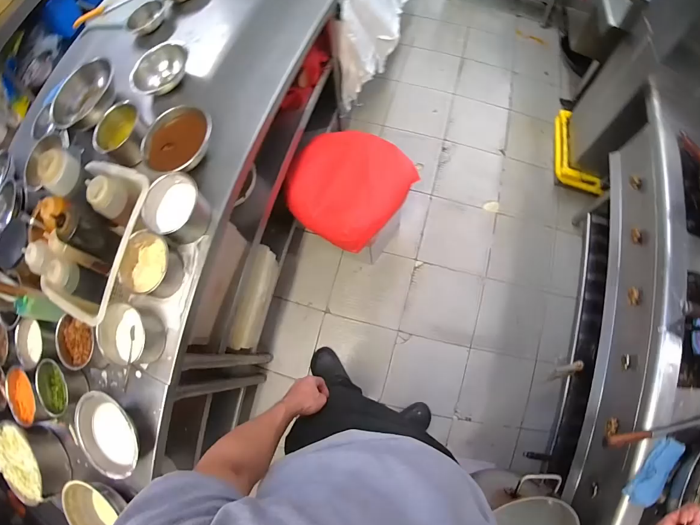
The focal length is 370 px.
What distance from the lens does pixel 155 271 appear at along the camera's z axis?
634 millimetres

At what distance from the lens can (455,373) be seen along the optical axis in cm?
137.3

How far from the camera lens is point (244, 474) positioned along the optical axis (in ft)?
1.342

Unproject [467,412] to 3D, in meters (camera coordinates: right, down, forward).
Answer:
(0.443, 0.600, 1.325)

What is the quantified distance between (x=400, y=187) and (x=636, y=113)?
847mm

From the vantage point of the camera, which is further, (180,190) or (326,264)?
(326,264)

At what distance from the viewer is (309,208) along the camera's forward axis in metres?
1.103

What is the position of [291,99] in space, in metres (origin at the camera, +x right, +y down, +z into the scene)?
(-0.194, -0.501, 1.069)

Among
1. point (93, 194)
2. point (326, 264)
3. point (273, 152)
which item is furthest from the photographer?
point (326, 264)

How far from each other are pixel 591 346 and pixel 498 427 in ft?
1.592

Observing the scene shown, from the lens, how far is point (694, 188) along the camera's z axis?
68.8 cm

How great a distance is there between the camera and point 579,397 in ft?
3.653

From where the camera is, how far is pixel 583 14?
1.097 meters

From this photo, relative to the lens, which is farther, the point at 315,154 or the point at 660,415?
the point at 315,154

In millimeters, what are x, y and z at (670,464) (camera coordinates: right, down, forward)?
(704, 501, 510)

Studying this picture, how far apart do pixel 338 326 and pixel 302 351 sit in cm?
17.7

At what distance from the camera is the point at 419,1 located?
1.832 metres

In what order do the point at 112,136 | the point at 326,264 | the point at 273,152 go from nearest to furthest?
the point at 112,136 < the point at 273,152 < the point at 326,264

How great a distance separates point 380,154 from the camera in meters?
1.143

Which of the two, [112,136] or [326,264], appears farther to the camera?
[326,264]

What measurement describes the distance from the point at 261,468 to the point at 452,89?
1756mm

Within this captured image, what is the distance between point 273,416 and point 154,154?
0.571 m

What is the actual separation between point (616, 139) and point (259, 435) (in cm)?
136.7
